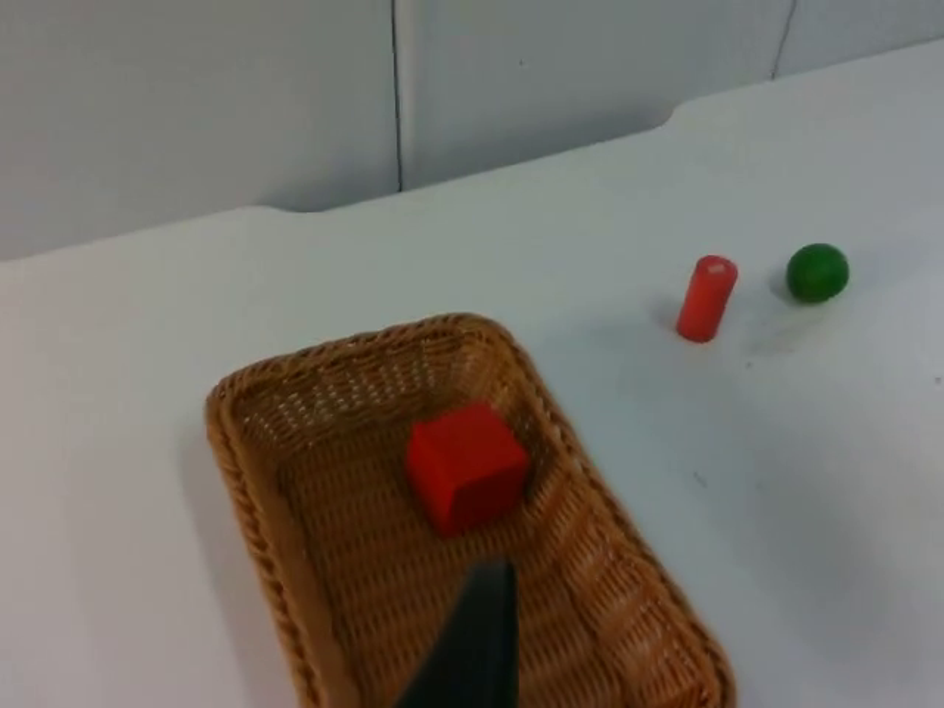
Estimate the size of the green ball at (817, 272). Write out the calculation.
True size: about 4.3 cm
Endpoints: (817, 244), (817, 303)
Apparent size = 303 - 244 = 59 px
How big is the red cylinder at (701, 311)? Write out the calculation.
True size: about 6.5 cm
Endpoints: (692, 341), (720, 257)
Apparent size = sqrt((720 - 692)^2 + (341 - 257)^2) = 89 px
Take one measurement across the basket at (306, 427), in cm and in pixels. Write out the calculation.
True size: about 18.4 cm
Endpoints: (272, 611), (609, 494)
Apparent size = sqrt((609 - 272)^2 + (611 - 494)^2) = 357 px
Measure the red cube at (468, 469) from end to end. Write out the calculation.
True size: about 6.6 cm
Endpoints: (445, 414), (490, 519)
Apparent size = sqrt((490 - 445)^2 + (519 - 414)^2) = 114 px
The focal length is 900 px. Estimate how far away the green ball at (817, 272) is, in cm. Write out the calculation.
Distance from the camera = focal length * true size / apparent size = 900 * 4.3 / 59 = 65.6 cm
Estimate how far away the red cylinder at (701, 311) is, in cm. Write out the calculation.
Distance from the camera = focal length * true size / apparent size = 900 * 6.5 / 89 = 65.7 cm
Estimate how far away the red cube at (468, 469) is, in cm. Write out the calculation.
Distance from the camera = focal length * true size / apparent size = 900 * 6.6 / 114 = 52.1 cm
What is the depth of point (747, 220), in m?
0.757
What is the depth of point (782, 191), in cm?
78.7
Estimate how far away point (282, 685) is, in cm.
46.8
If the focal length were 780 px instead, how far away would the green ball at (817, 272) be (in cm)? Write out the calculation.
Distance from the camera = focal length * true size / apparent size = 780 * 4.3 / 59 = 56.8 cm
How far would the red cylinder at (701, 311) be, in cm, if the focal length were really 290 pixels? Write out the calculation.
Distance from the camera = focal length * true size / apparent size = 290 * 6.5 / 89 = 21.2 cm
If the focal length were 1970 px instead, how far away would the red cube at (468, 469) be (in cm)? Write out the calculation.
Distance from the camera = focal length * true size / apparent size = 1970 * 6.6 / 114 = 114.1 cm
